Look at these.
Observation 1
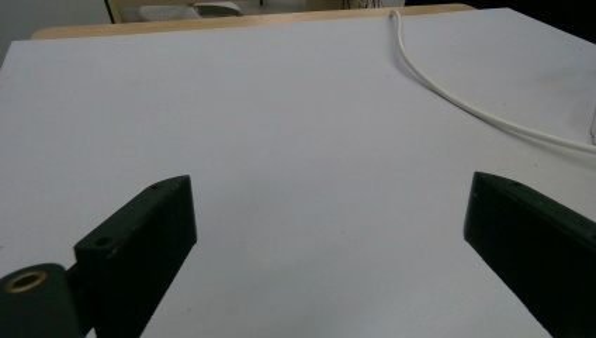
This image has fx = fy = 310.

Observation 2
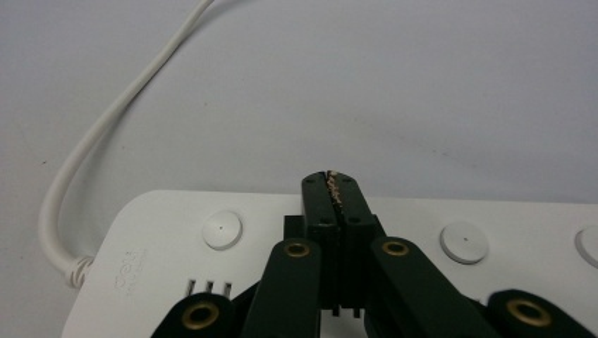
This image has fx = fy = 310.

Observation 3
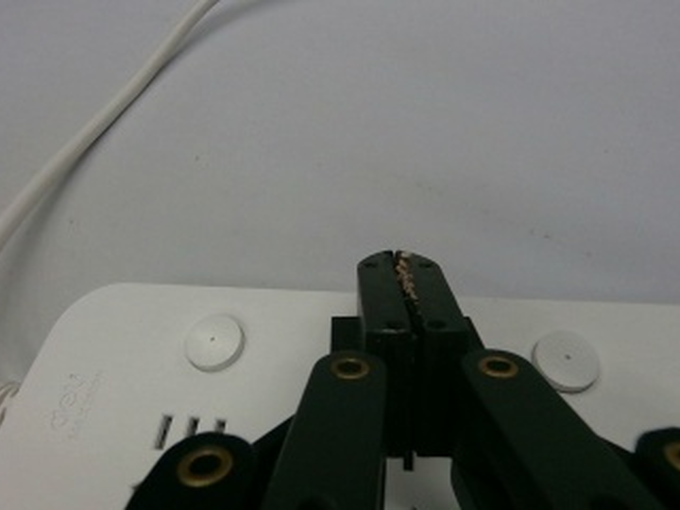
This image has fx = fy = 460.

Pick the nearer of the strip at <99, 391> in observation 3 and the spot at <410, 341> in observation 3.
The spot at <410, 341> in observation 3, by the look of it.
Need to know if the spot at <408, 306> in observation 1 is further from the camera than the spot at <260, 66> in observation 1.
no
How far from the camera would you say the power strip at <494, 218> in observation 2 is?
Estimated at 4.2 inches.
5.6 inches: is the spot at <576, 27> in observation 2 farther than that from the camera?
yes
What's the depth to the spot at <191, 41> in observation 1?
Approximately 15.3 inches.
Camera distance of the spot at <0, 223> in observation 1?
It's 7.4 inches away.
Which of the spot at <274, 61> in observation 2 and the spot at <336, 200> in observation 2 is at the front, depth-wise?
The spot at <336, 200> in observation 2 is nearer the lens.
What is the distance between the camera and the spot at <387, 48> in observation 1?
About 16.5 inches.
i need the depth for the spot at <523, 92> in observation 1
I'd estimate 14.1 inches.
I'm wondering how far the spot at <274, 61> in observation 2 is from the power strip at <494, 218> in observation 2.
It's about 6.5 inches.
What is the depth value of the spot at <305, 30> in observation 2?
It's about 9.2 inches away.
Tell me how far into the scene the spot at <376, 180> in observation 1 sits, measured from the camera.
9.3 inches from the camera.
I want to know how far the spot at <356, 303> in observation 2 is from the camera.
Approximately 2.9 inches.
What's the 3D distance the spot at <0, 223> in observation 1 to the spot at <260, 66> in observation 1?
Straight line: 10.4 inches.
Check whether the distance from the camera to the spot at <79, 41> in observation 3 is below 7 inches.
no
